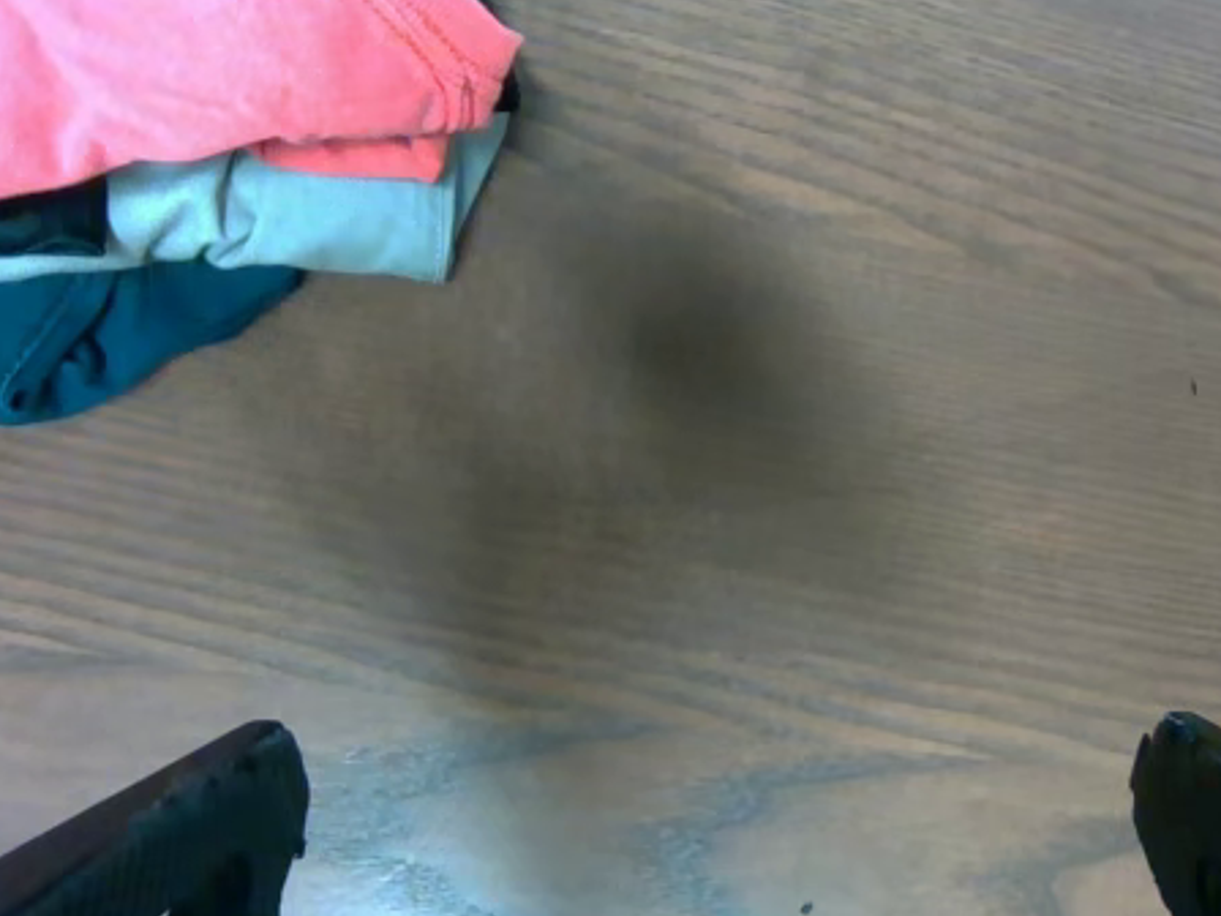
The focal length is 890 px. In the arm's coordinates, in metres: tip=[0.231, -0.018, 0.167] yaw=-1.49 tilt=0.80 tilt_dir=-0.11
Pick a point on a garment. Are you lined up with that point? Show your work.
Garment: at (235, 214)
Spot straight below the gripper: (600, 753)
Error right in the image ≈ -0.114 m
Error up in the image ≈ 0.143 m
Image right, in the arm's axes = (cos(yaw), sin(yaw)) = (cos(-1.49), sin(-1.49)) = (0.081, -0.997)
Image up, in the arm's axes = (-sin(yaw), cos(yaw)) = (0.997, 0.081)
Move = error right · image right + error up · image up = -0.114 · (0.081, -0.997) + 0.143 · (0.997, 0.081) = (0.133, 0.125) m
Goal = tip + move = (0.231, -0.018) + (0.133, 0.125) = (0.364, 0.107) m
Distance to move = √(0.133² + 0.125²) = 0.183 m
Lined up (within 0.02 m)? 0.183 ≥ 0.02, so no
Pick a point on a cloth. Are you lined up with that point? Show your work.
Cloth: at (42, 69)
Spot straight below the gripper: (600, 753)
Error right in the image ≈ -0.145 m
Error up in the image ≈ 0.150 m
Image right, in the arm's axes = (cos(yaw), sin(yaw)) = (cos(-1.49), sin(-1.49)) = (0.081, -0.997)
Image up, in the arm's axes = (-sin(yaw), cos(yaw)) = (0.997, 0.081)
Move = error right · image right + error up · image up = -0.145 · (0.081, -0.997) + 0.150 · (0.997, 0.081) = (0.138, 0.157) m
Goal = tip + move = (0.231, -0.018) + (0.138, 0.157) = (0.369, 0.139) m
Distance to move = √(0.138² + 0.157²) = 0.209 m
Lined up (within 0.02 m)? 0.209 ≥ 0.02, so no
